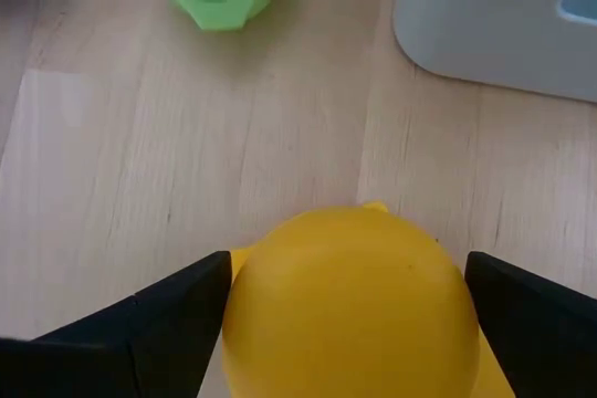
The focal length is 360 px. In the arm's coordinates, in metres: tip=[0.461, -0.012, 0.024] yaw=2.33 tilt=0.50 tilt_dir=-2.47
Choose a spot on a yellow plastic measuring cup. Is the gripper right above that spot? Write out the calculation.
Yellow plastic measuring cup: pixel (352, 299)
Where the gripper would land: (346, 264)
Offset right in the image ≈ -0.001 m
Offset up in the image ≈ -0.007 m
Image right, in the arm's axes = (cos(yaw), sin(yaw)) = (cos(2.33), sin(2.33)) = (-0.688, 0.725)
Image up, in the arm's axes = (-sin(yaw), cos(yaw)) = (-0.725, -0.688)
Move = offset right * image right + offset up * image up = -0.001 * (-0.688, 0.725) + (-0.007) * (-0.725, -0.688) = (0.006, 0.004) m
Target = tip + move = (0.461, -0.012) + (0.006, 0.004) = (0.467, -0.008) m
Length of the move = sqrt(0.006^2 + 0.004^2) = 0.007 m
Lined up (within 0.02 m)? 0.007 < 0.02, so yes
